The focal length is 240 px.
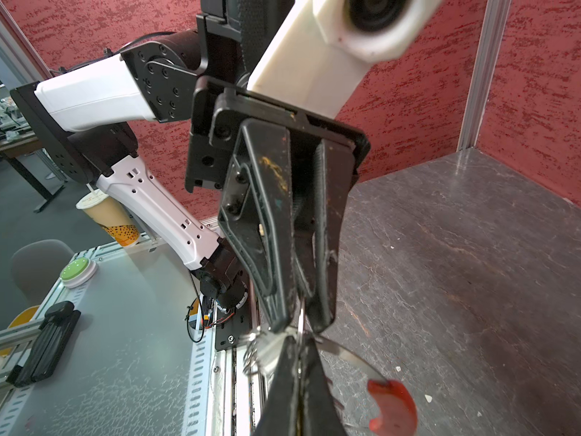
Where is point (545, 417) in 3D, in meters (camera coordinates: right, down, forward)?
(0.324, 0.237, 0.311)

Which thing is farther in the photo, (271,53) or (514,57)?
(514,57)

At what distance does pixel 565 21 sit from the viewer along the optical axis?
463 millimetres

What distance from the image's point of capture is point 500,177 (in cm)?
62.8

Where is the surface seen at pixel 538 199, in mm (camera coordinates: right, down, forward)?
(570, -41, 551)

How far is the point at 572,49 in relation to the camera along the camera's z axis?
1.524 feet

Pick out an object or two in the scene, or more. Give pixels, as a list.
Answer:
- red sleeve [394, 403]
- thin silver ring [301, 315]

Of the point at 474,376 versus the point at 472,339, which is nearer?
the point at 474,376

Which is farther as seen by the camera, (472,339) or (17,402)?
(17,402)

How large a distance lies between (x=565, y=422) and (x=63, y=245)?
129.2 cm

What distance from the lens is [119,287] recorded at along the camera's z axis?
0.653 meters

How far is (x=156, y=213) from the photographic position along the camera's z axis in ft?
1.281

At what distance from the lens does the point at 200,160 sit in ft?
0.474

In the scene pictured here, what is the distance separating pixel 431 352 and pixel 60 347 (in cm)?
74.4

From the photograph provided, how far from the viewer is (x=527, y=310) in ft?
1.312

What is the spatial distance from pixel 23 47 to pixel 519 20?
3.463 ft

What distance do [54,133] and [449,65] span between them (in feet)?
2.761

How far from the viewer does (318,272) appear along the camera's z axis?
10.2 cm
